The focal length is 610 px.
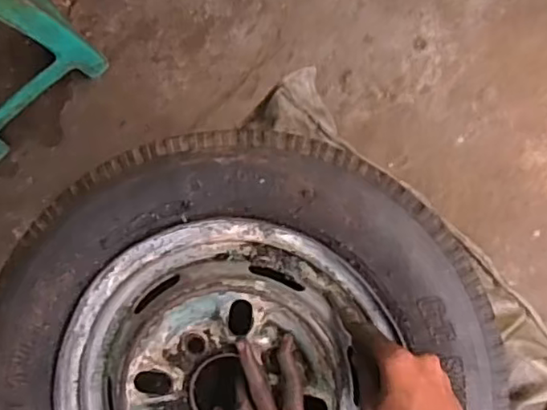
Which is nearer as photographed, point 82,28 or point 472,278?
point 472,278

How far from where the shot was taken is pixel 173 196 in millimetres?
559

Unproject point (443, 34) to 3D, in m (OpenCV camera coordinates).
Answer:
(0.322, -0.326, 1.267)

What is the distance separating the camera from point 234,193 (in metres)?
0.565

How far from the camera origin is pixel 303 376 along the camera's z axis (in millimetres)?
575

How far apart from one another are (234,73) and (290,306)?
79.9 cm

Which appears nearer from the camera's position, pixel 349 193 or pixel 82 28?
pixel 349 193

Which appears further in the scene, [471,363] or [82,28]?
[82,28]

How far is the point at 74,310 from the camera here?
558 millimetres

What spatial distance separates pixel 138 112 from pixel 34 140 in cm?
23.1

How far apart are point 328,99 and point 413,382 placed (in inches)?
33.99

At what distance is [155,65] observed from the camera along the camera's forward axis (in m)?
1.274

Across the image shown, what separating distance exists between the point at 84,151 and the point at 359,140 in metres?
0.567

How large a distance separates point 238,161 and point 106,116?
0.794 m

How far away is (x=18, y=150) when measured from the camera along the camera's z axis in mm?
1255

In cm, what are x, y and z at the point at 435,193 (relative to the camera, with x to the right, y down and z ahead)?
(30.9, -1.7, 124.0)

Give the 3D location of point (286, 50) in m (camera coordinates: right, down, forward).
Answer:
(0.018, -0.310, 1.281)

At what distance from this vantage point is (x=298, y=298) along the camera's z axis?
22.36 inches

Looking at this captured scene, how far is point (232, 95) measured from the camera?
1265 mm

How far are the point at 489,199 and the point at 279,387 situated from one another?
31.58 inches

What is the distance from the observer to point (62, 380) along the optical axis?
55.4cm
